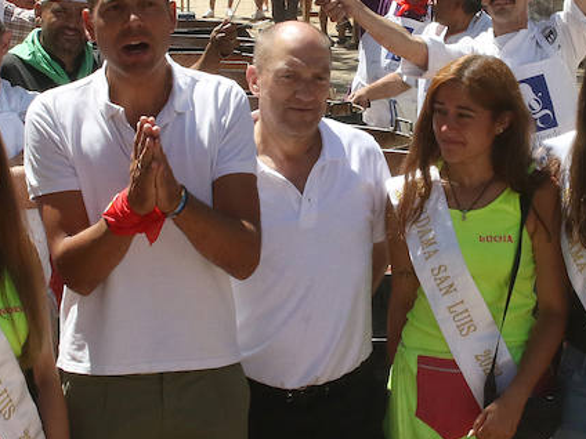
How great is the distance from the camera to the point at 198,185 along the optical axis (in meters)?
3.61

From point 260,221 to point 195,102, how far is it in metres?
0.33

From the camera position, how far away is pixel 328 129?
3.93m

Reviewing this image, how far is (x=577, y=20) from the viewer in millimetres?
5862

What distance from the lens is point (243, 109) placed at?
3.63m

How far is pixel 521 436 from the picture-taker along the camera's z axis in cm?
360

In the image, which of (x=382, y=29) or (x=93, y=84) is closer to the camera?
(x=93, y=84)

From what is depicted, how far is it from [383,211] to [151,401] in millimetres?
788

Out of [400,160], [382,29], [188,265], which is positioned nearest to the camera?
[188,265]

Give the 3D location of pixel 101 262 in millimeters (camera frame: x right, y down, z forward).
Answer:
(-433, 100, 3427)

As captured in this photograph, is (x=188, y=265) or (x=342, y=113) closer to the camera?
(x=188, y=265)

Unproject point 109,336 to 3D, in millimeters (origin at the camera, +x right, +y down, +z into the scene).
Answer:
(-432, 277, 3565)

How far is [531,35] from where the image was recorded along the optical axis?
235 inches

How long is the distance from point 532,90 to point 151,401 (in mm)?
2745

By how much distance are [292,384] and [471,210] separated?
2.06 feet

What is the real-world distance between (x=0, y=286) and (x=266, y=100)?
827mm

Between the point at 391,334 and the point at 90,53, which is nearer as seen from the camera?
the point at 391,334

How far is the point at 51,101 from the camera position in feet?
12.1

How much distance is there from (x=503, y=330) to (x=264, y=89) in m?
0.85

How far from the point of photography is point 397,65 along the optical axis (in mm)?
7189

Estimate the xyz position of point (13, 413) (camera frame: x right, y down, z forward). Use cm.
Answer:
(-62, 43, 335)

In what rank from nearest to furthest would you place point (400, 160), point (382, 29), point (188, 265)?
point (188, 265) < point (400, 160) < point (382, 29)

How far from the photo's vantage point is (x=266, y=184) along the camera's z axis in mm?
3793
